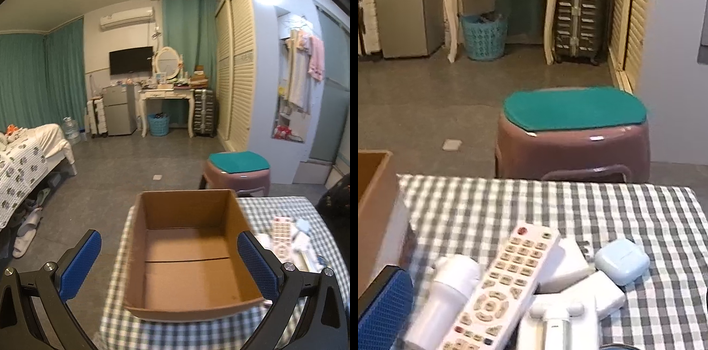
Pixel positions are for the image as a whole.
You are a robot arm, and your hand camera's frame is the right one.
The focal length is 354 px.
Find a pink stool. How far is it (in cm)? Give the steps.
Position in the image: (573, 139)
Edges: (496, 132), (648, 135)
Apparent size = sqrt((648 - 496)^2 + (135 - 132)^2) = 152 px
True size ≈ 32.9 cm
Distance = focal length * true size / apparent size = 354 * 32.9 / 152 = 76.6 cm
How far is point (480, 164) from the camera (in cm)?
142.9
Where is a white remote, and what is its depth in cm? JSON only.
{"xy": [485, 322], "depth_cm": 27.5}
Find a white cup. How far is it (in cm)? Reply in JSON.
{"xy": [444, 302], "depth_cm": 28.9}
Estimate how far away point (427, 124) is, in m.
1.683
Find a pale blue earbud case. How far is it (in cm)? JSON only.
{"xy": [621, 260], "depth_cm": 35.3}
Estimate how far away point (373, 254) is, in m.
0.274
